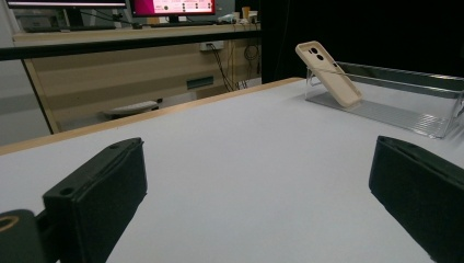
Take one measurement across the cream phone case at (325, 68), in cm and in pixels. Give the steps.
Real size: about 17.5 cm
Edge pixels: (303, 42), (355, 104)
Size in pixels = sqrt((355 - 303)^2 + (104 - 42)^2) = 81 px
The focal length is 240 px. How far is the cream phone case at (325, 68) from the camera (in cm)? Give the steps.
Distance = focal length * real size / size in pixels = 240 * 17.5 / 81 = 51.9 cm
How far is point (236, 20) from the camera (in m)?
1.897
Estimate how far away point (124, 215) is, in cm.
7.7
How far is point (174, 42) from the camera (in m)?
1.156
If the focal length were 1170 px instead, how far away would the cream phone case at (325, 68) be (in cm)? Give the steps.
Distance = focal length * real size / size in pixels = 1170 * 17.5 / 81 = 252.8 cm
